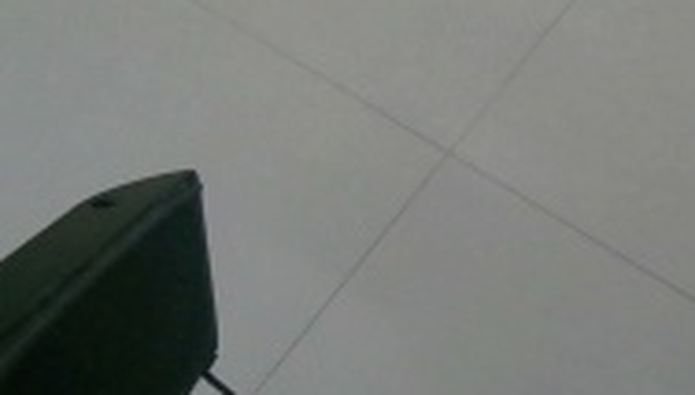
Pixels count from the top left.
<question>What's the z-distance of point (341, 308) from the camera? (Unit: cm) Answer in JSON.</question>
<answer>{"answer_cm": 19.9}</answer>
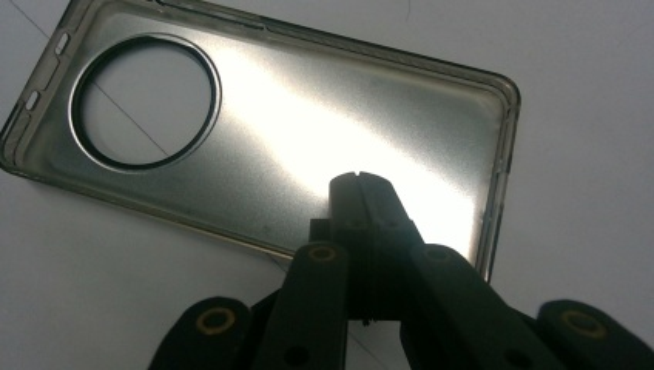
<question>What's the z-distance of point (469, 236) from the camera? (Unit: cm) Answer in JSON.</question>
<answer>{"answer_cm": 11.1}</answer>
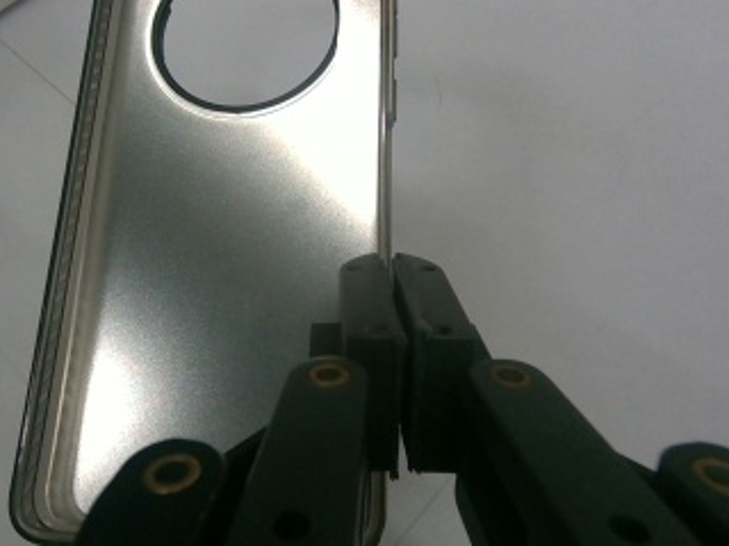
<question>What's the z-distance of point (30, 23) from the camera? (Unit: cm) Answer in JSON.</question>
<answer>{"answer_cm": 25.7}</answer>
